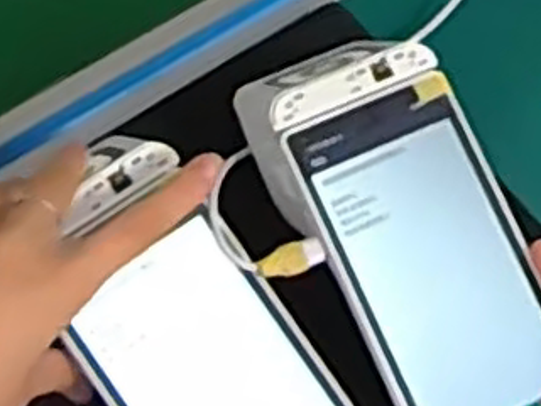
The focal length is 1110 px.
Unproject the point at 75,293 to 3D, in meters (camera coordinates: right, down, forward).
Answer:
(-0.072, 0.033, 0.404)

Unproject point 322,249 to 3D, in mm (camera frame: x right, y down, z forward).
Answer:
(21, 19, 465)

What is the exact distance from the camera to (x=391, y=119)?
0.481 meters

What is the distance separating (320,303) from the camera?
463 mm

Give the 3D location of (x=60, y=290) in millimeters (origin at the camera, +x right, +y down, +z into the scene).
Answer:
(-76, 31, 400)

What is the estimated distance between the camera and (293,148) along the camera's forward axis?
0.470 metres

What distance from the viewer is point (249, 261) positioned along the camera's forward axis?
458 mm

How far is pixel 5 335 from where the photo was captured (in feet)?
1.268

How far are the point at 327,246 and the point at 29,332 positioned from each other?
133 millimetres

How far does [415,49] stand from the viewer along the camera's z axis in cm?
48.7

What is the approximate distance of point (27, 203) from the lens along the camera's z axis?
422mm

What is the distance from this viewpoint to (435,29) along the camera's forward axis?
567mm

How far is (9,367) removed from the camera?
39.0cm
